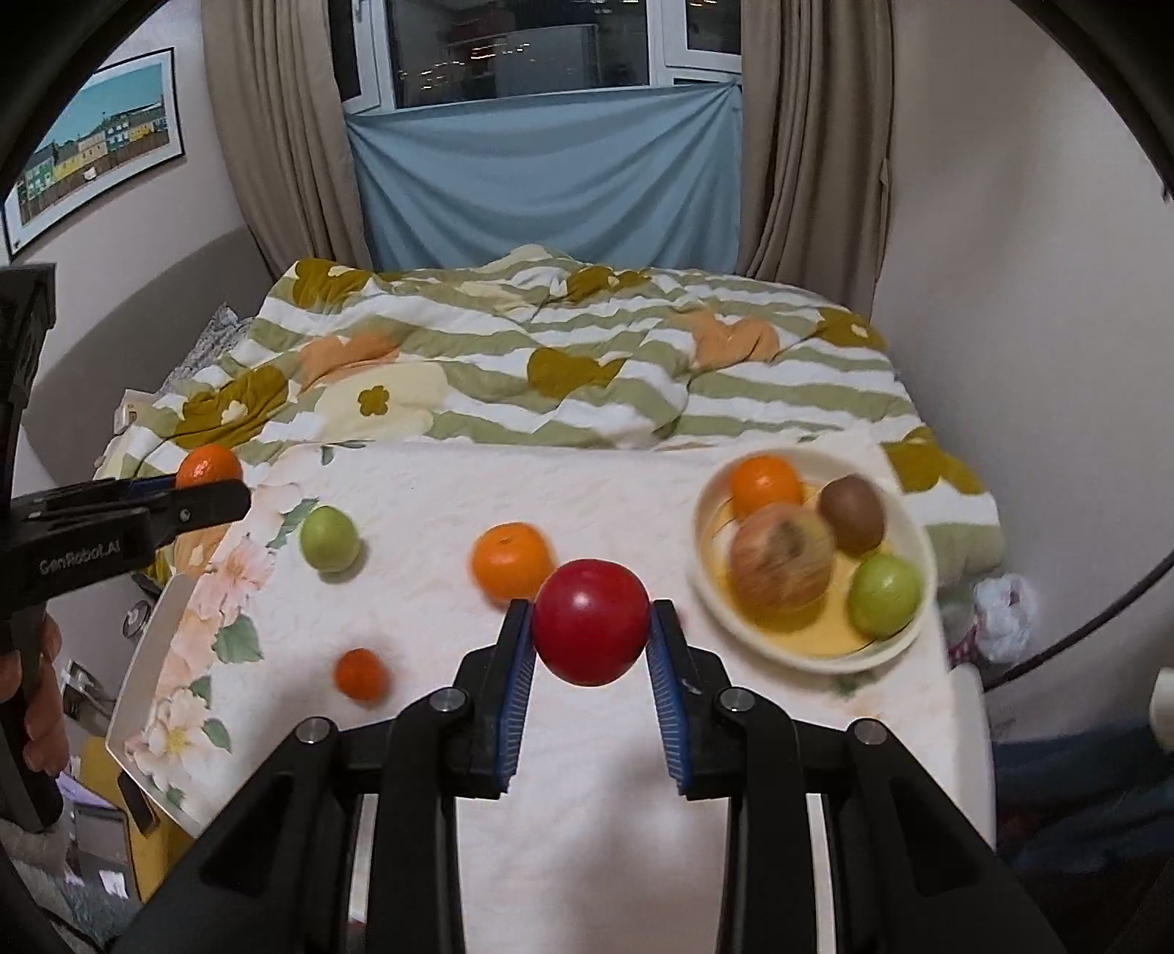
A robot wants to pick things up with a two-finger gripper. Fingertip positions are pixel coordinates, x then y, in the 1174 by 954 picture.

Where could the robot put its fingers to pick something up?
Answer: [[302, 575], [366, 521]]

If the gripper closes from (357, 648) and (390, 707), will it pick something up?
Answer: Yes

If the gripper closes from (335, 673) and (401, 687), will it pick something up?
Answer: Yes

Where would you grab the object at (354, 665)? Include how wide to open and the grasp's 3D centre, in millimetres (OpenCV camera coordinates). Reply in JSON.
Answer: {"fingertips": [[343, 712], [390, 647]], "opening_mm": 59, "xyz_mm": [-151, 121, 263]}

